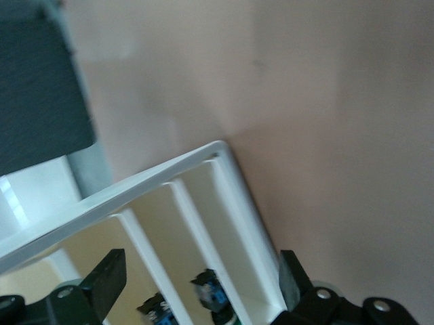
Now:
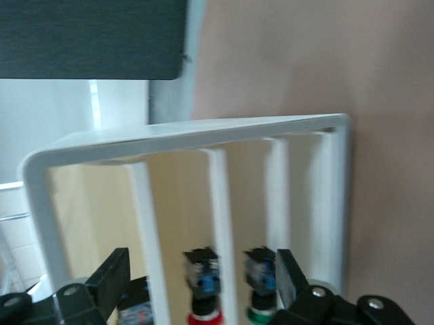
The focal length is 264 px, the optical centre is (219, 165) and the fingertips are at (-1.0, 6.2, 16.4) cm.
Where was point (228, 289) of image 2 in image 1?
[184, 321]
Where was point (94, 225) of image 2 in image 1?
out of view
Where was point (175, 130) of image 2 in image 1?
[84, 208]
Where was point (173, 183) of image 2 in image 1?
[100, 253]
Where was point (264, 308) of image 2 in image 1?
[225, 321]
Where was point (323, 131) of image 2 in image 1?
[209, 158]
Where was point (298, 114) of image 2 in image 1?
[185, 152]
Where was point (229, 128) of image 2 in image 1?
[127, 190]
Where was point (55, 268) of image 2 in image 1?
out of view
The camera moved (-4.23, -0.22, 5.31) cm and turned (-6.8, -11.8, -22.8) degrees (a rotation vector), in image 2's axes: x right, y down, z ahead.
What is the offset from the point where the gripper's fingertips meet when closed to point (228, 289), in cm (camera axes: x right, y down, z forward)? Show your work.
In image 1: (184, 321)
Lens distortion: small
Without the rotation = (184, 321) rotated by (6.8, 11.8, 22.8) degrees = (190, 266)
Disparity in x = 190 - 228 = -38 px
Pixels from centre = 190 - 219 = -29 px
Depth = (focal length * move right - pixels from centre * move ahead) / disparity = (264 * (-4.23) - (-29) * 5.31) / (-38) = (-1116.72 - (-153.99)) / (-38) = -962.73 / (-38) = 25.3 cm
Right of the camera ≈ 0.9 cm
Down from the camera ≈ 12.1 cm
From the fingertips = (right, down, depth) - fingertips = (0.9, 12.1, 25.3) - (-1.0, 6.2, 16.4) = (1.9, 5.9, 8.9) cm
Would the fingertips close on that exact spot? no
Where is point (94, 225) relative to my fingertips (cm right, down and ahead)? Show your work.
In image 1: out of view, so can't triangulate
Depth by eye ≈ 22.3 cm
Right of the camera = (x - centre x) * depth / focal length = (94 - 219) * 22.3 / 264 = -10.6 cm
Down from the camera = (y - centre y) * depth / focal length = (225 - 165) * 22.3 / 264 = 5.1 cm
From the fingertips = (right, down, depth) - fingertips = (-10.6, 5.1, 22.3) - (-1.0, 6.2, 16.4) = (-9.6, -1.1, 5.9) cm
Would the fingertips close on that exact spot? no
